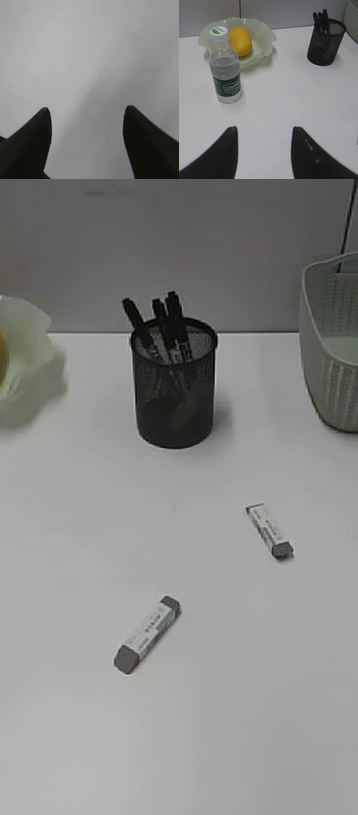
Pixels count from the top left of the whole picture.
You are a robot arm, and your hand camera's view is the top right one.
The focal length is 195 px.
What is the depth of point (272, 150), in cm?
34.4
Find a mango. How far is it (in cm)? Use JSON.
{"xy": [240, 40], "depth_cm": 51.0}
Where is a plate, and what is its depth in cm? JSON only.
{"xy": [266, 37], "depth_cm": 53.9}
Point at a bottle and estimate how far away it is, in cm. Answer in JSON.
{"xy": [225, 67], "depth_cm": 34.8}
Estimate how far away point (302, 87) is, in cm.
46.0
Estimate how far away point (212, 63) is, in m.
0.345
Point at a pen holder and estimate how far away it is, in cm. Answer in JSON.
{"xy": [325, 45], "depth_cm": 48.0}
